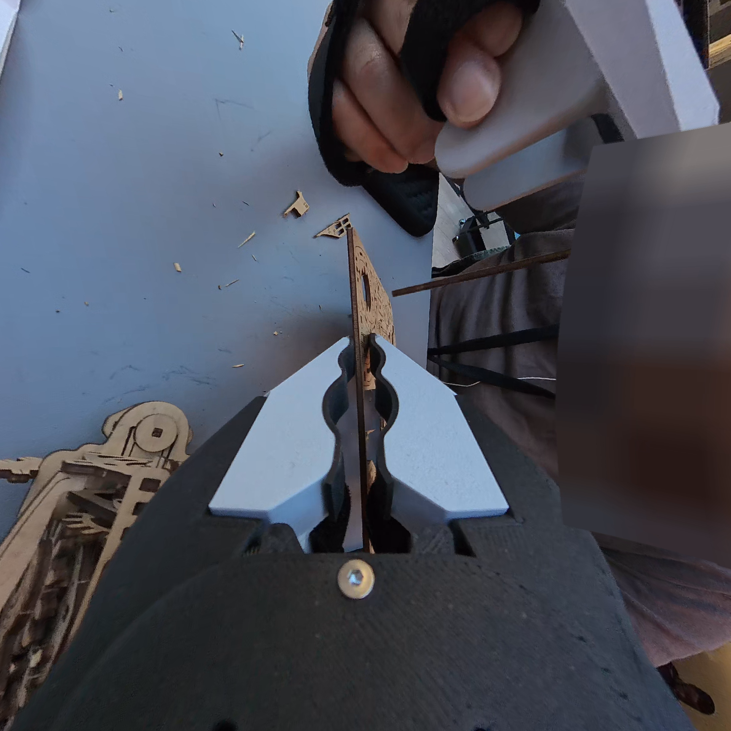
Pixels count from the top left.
> Along the viewing direction, how far away is point (234, 150), in m? Reply in plain English.
I'd say 0.190 m.
> Can you measure the blue-grey table at (138, 178) to the thin engraved wooden panel at (372, 292), in m? Reply in plain English.
approx 0.128 m
> The thin engraved wooden panel at (372, 292) and the dark thin strip at (478, 273): which of them is farther from the lens? Reply in plain English.
The dark thin strip, by depth.
> Please verify whether the lens is less than 0.36 m from the blue-grey table at (138, 178). Yes or no?
yes
> Point (403, 156) — depth, in m? Reply in plain English.
The depth is 0.147 m.
> what's the real distance the dark thin strip at (478, 273) to point (575, 109)
Give it in m. Reply in plain English.
roughly 0.181 m
